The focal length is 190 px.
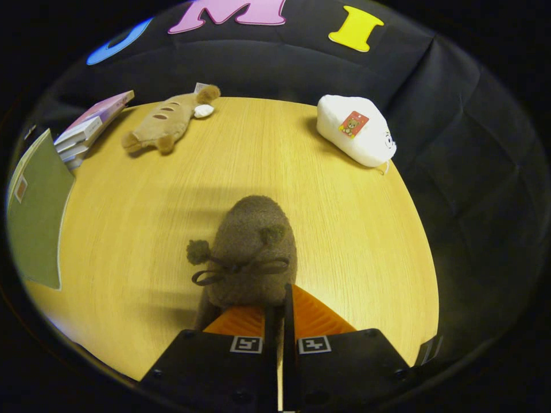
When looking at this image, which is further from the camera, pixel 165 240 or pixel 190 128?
pixel 190 128

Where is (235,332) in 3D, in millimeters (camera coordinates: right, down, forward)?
(-22, 76, 77)

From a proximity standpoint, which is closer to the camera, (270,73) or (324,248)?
(324,248)

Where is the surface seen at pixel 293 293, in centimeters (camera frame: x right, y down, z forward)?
(1.3, 7.6, 12.9)

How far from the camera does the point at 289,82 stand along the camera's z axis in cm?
49.2

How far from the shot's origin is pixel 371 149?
282mm

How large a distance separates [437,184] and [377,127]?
1.286 ft

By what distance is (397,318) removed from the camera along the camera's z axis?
185 millimetres

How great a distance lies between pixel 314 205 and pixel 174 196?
0.690 ft

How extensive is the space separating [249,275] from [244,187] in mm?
174

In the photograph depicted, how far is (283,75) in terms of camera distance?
1.532 ft

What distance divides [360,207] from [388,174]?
15.0cm

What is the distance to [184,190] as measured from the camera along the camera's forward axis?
259 mm

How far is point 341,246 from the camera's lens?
0.802ft

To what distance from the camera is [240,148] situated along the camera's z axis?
0.33 meters

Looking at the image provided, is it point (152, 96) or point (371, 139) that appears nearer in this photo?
point (371, 139)

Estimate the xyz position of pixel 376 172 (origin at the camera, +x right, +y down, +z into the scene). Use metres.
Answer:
(0.209, -0.084, 0.348)

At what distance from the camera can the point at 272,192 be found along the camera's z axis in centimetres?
28.0

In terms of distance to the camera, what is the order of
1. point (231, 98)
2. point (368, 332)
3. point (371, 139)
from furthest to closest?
point (231, 98) → point (371, 139) → point (368, 332)

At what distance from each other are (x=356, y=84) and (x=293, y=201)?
59.1cm

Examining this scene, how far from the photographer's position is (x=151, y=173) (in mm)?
267

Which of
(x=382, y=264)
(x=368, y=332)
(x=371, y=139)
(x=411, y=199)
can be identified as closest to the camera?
(x=368, y=332)

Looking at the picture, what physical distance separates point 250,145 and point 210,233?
0.20m
